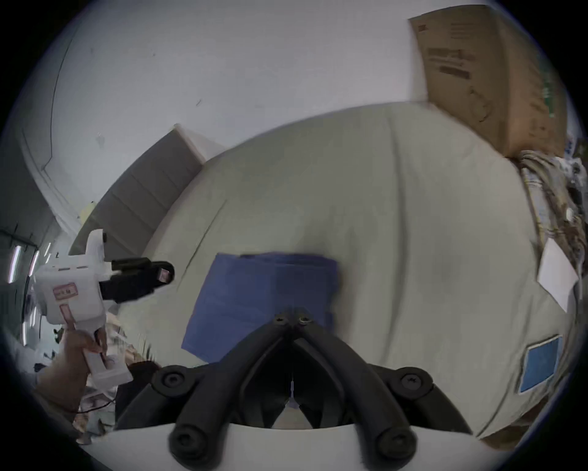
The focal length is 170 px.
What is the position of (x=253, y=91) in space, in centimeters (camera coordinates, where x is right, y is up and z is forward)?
(-21.6, 77.0, 70.5)

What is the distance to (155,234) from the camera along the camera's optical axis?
71.5 centimetres

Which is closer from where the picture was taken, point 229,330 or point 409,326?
point 409,326

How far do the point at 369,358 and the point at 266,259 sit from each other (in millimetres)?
232

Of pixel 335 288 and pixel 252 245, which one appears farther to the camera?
pixel 252 245

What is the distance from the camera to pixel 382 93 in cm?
60.2

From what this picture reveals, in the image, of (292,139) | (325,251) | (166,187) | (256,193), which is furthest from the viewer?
(166,187)

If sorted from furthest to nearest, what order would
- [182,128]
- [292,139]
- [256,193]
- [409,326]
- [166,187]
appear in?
[182,128] > [166,187] > [292,139] > [256,193] > [409,326]

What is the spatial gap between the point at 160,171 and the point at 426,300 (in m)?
1.20

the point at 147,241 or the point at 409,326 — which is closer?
the point at 409,326

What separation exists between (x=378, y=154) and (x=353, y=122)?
0.30m

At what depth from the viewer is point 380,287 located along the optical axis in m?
0.21

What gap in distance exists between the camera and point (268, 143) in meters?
0.76

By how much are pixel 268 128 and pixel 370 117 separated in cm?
58.1

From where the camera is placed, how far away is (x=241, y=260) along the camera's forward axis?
1.102ft

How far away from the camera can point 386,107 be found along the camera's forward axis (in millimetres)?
584

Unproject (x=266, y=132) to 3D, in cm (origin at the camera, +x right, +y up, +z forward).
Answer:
(-16.0, 60.8, 90.4)

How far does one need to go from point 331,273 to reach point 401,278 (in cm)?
10.3

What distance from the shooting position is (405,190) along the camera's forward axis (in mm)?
286

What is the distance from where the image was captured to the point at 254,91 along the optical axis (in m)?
0.70

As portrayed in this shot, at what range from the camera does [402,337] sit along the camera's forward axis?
0.16 m

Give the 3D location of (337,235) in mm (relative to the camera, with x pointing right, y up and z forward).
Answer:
(73, 1, 290)

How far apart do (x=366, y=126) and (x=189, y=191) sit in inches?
35.71
